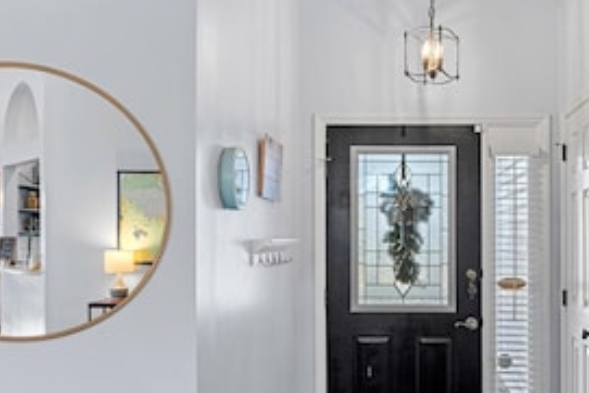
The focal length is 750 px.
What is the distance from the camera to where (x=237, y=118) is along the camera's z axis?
2728 mm

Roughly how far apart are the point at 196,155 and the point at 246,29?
2.88 ft

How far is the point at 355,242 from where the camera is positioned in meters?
4.11

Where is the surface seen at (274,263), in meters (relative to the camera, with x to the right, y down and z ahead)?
(-0.07, 0.28, 3.16)

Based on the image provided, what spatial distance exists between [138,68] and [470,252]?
7.91 feet

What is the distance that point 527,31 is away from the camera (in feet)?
13.0

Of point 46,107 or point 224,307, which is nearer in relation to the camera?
point 46,107

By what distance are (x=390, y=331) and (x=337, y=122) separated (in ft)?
3.85

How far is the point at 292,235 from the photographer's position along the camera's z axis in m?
3.91

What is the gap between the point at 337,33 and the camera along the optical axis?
162 inches

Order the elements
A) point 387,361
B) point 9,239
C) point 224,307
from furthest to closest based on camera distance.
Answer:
1. point 387,361
2. point 224,307
3. point 9,239

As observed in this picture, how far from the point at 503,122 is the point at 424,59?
822mm

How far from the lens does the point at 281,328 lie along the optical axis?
3593 millimetres

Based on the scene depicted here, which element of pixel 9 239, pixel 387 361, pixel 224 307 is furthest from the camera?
pixel 387 361

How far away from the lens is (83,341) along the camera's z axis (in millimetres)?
2067

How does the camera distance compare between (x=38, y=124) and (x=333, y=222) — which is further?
(x=333, y=222)

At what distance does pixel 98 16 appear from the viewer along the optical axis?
2095mm

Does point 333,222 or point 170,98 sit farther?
point 333,222

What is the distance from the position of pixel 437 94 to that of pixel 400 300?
1145 mm

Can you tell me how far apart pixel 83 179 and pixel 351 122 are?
224cm

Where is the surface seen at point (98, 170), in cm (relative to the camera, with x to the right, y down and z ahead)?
(-50, -6, 207)

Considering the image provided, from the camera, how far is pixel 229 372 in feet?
8.23

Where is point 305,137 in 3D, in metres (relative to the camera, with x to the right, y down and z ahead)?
(0.07, -0.32, 4.16)
